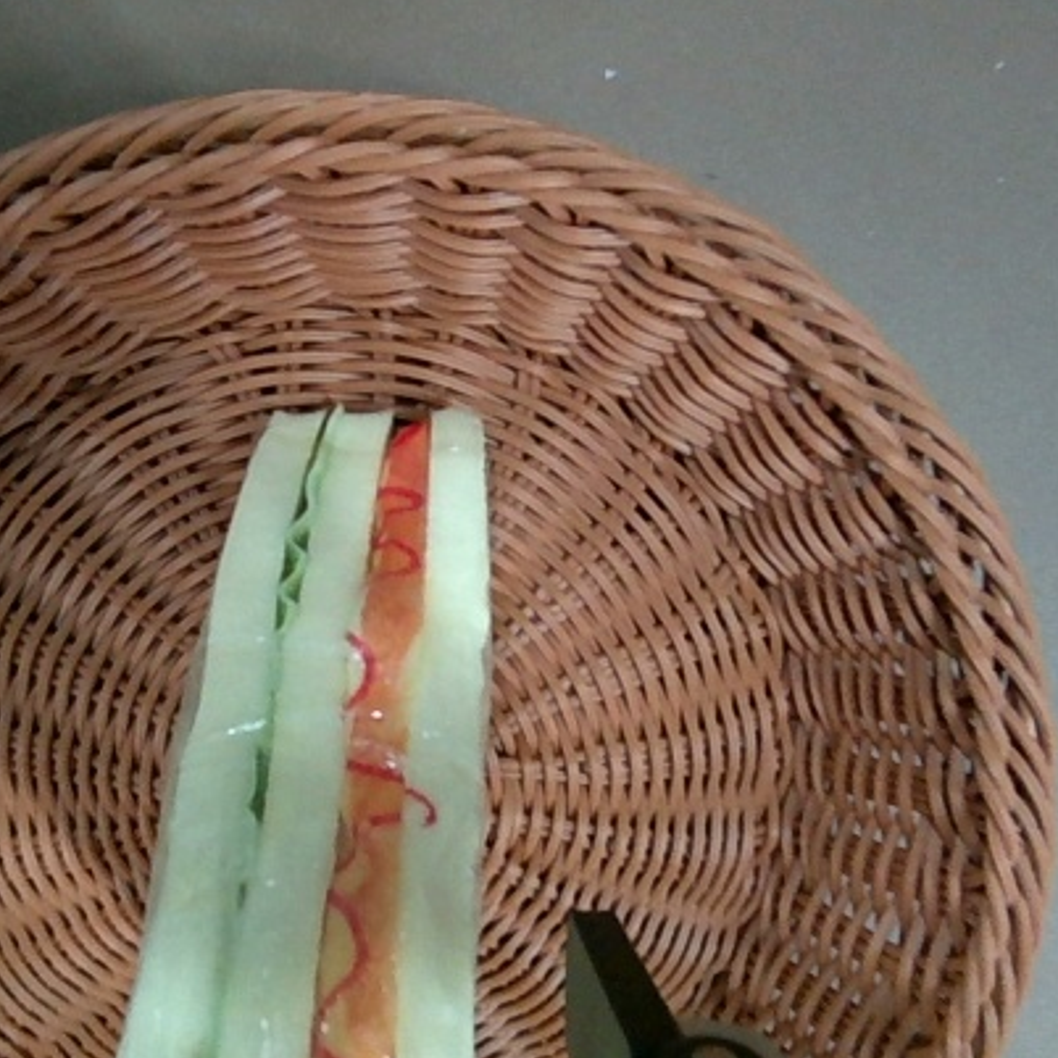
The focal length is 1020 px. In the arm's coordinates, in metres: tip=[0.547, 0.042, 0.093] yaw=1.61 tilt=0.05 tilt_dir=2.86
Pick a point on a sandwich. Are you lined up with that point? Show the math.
Sandwich: at (346, 775)
Going straight down, the gripper lands at: (341, 850)
Error right in the image ~ 0.000 m
Error up in the image ~ 0.011 m
Image right, in the arm's axes = (cos(yaw), sin(yaw)) = (cos(1.61), sin(1.61)) = (-0.039, 0.999)
Image up, in the arm's axes = (-sin(yaw), cos(yaw)) = (-0.999, -0.039)
Move = error right * image right + error up * image up = 0.000 * (-0.039, 0.999) + 0.011 * (-0.999, -0.039) = (-0.011, 0.000) m
Target = tip + move = (0.547, 0.042) + (-0.011, 0.000) = (0.536, 0.042) m
Distance to move = sqrt((-0.011)**2 + 0.000**2) = 0.011 m
Lined up (within 0.02 m)? 0.011 < 0.02, so yes
